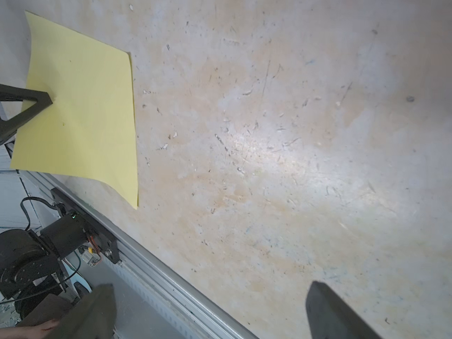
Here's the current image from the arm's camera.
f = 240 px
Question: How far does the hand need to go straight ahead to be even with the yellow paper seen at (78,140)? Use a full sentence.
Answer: The axial distance from the jaws to the yellow paper seen at (78,140) is 0.244 m.

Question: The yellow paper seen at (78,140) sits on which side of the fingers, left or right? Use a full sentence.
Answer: To grasp the yellow paper seen at (78,140), the jaws have to slide left.

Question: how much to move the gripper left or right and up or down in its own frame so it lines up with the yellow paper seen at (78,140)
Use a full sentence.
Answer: To line the gripper up with the yellow paper seen at (78,140) in its own frame, it should move 0.195 m left and 0.048 m down.

